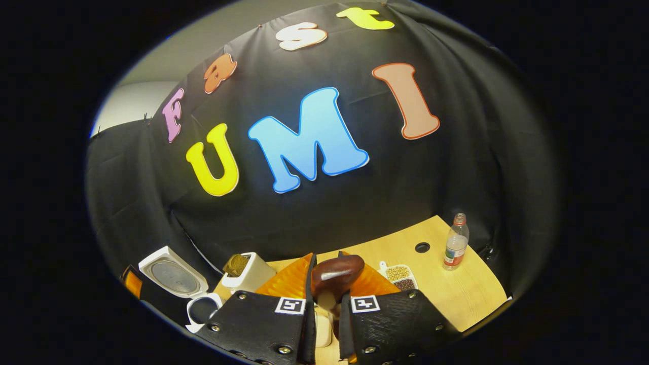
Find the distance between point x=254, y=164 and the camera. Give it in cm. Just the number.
53.0

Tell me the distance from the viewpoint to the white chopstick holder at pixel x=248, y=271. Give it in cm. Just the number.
44.2

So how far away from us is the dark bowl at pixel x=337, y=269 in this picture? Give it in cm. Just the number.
8.2

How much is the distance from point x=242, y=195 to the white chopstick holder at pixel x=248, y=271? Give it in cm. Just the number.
32.7

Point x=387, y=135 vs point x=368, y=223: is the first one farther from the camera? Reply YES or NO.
NO

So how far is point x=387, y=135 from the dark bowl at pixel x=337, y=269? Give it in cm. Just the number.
44.8

